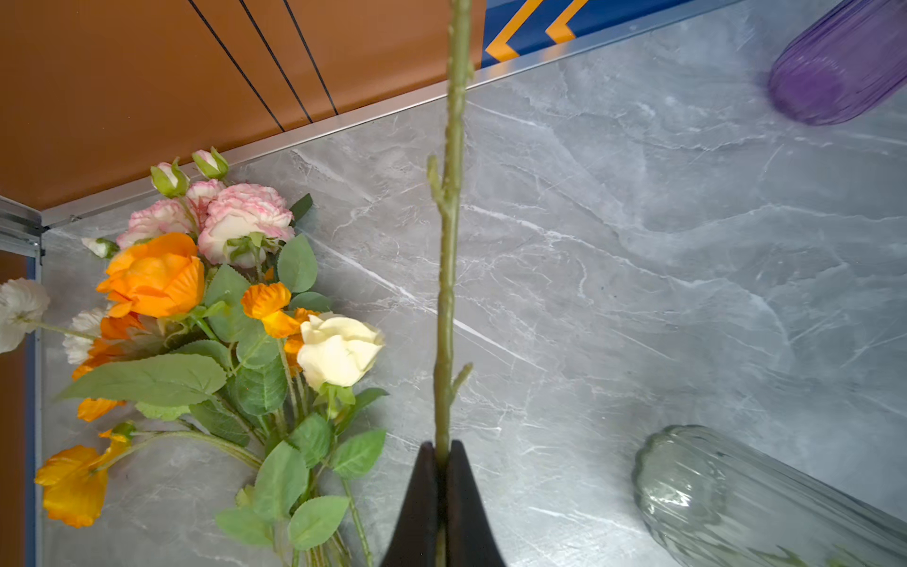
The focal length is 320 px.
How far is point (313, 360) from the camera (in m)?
0.257
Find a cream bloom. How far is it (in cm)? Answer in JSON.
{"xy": [341, 343], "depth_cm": 26.9}
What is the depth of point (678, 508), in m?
0.287
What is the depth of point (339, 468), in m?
0.250
